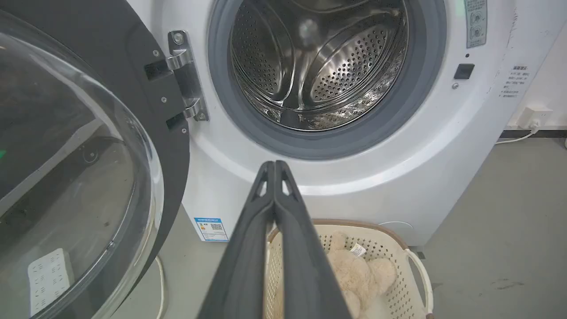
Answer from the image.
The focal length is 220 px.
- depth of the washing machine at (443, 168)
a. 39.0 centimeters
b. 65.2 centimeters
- a. 39.0 centimeters
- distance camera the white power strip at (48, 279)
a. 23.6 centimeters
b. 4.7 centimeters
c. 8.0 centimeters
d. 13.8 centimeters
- a. 23.6 centimeters
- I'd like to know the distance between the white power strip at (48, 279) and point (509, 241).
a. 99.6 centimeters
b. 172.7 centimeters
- a. 99.6 centimeters
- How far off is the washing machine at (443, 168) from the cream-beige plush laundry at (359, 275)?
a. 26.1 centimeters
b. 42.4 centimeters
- a. 26.1 centimeters
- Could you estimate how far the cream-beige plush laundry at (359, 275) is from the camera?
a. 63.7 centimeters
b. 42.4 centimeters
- b. 42.4 centimeters
